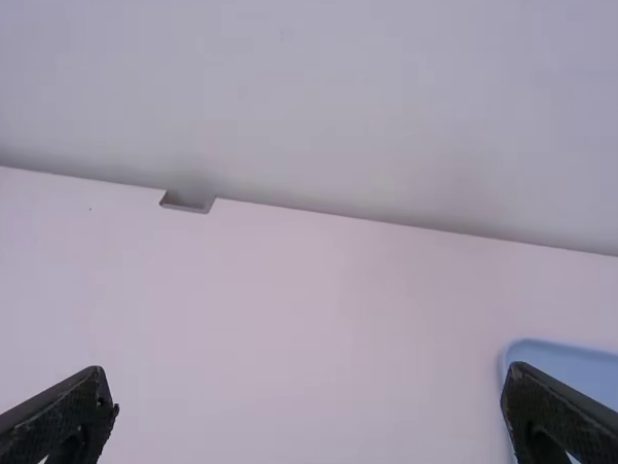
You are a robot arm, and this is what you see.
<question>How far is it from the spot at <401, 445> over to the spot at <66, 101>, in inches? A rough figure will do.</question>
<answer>That's roughly 20 in.</answer>
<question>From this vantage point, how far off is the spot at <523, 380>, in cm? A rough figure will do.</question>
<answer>The spot at <523, 380> sits about 9 cm away.</answer>
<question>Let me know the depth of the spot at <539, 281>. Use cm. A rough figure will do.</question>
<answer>Somewhere near 44 cm.</answer>
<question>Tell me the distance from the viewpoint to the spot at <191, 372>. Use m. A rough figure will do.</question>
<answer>The camera is 0.35 m from the spot at <191, 372>.</answer>
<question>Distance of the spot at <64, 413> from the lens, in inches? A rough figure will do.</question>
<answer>About 3 in from the camera.</answer>
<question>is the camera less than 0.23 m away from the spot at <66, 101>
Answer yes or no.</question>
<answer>No</answer>
